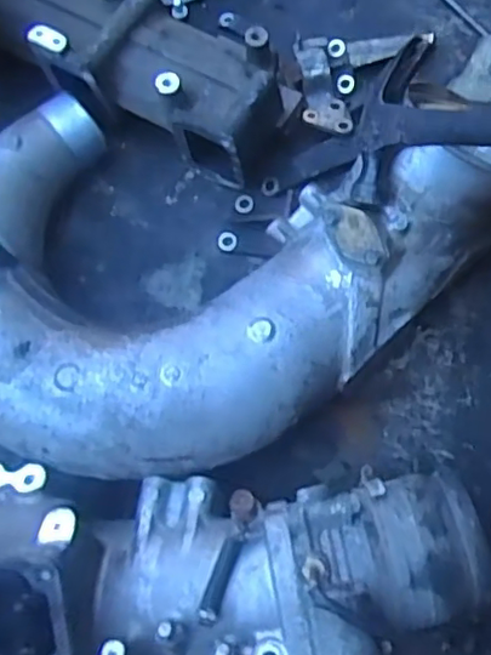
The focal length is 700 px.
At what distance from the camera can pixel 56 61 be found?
65.1 cm

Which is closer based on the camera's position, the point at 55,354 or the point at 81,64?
the point at 55,354

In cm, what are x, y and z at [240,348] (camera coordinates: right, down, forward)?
(-0.2, 1.4, 55.5)

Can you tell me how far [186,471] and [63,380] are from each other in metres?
0.115

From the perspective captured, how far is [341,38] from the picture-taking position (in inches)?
29.11

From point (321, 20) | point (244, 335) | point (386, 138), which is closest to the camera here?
point (386, 138)

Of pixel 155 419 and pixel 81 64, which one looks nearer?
pixel 155 419

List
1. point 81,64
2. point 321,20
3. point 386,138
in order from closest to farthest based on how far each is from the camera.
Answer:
1. point 386,138
2. point 81,64
3. point 321,20

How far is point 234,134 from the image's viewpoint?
0.619 metres

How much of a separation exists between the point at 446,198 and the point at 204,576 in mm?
321

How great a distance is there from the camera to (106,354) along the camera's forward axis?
1.839ft

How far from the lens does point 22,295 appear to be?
1.969 ft

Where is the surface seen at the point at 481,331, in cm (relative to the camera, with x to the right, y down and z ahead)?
(23.2, 0.5, 67.7)

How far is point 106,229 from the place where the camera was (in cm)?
74.2

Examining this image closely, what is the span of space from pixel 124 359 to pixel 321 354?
0.497 feet

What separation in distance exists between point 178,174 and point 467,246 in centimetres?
32.6

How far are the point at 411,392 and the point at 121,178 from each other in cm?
36.9

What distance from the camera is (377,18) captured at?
2.484ft

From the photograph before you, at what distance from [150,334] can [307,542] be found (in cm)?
19.1

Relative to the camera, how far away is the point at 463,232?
21.59 inches

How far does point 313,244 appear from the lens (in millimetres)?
603

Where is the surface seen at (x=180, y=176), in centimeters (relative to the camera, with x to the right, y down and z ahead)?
(-6.9, -16.1, 74.4)
